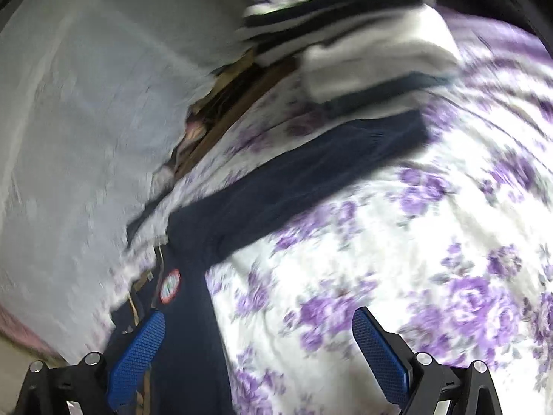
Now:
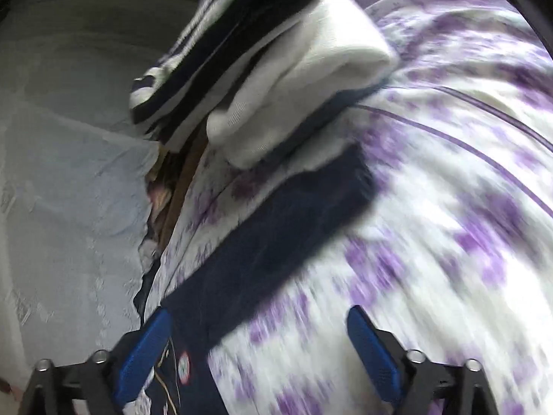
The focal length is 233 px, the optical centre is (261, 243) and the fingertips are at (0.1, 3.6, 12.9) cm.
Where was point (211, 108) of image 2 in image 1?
[315, 42]
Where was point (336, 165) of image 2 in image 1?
[398, 119]
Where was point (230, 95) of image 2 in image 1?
[332, 40]
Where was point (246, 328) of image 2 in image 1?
[272, 239]
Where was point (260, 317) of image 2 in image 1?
[293, 227]
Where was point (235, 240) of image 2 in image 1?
[280, 163]
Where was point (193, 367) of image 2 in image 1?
[183, 283]
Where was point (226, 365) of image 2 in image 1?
[231, 278]
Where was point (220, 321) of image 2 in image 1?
[240, 231]
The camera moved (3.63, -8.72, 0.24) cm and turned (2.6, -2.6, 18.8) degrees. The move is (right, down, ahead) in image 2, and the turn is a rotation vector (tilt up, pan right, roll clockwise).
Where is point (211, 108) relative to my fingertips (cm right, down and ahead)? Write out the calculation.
In image 1: (315, 42)
Lens distortion: too large to triangulate
Estimated depth ≈ 15.9 cm
Right of the camera ≈ -3.9 cm
Down from the camera ≈ -10.7 cm
Offset = (right, down, depth) - fingertips = (-3.9, -10.7, 15.9) - (0.1, 3.6, 12.9) = (-4.0, -14.3, 3.0) cm
Would closing now pinch that exact spot? no
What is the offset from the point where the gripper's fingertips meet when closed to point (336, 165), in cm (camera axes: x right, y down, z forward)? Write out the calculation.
In image 1: (398, 119)
Lens distortion: too large to triangulate
Estimated depth ≈ 16.6 cm
Right of the camera ≈ 5.8 cm
Down from the camera ≈ -6.0 cm
Offset = (right, down, depth) - fingertips = (5.8, -6.0, 16.6) - (0.1, 3.6, 12.9) = (5.7, -9.6, 3.7) cm
Would closing now pinch that exact spot? no
